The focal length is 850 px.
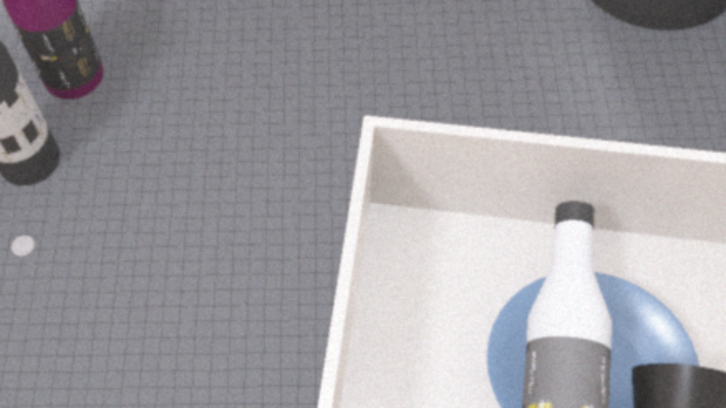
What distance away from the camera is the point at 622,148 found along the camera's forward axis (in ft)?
2.169

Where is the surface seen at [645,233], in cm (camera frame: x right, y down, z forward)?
(24.3, 2.6, 75.5)

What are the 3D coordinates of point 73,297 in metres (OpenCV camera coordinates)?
(-0.251, 0.081, 0.720)

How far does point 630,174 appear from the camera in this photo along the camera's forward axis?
68.4cm

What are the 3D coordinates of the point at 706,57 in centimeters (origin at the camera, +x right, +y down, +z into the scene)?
(33.0, -14.0, 86.2)

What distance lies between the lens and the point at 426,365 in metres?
0.692

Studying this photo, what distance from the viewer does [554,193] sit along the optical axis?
71.9 centimetres

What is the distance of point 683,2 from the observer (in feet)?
2.768

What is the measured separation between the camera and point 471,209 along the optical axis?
2.488ft

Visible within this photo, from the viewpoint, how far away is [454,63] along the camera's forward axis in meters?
0.855

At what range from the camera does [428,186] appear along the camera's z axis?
0.734m

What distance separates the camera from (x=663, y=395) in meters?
0.599
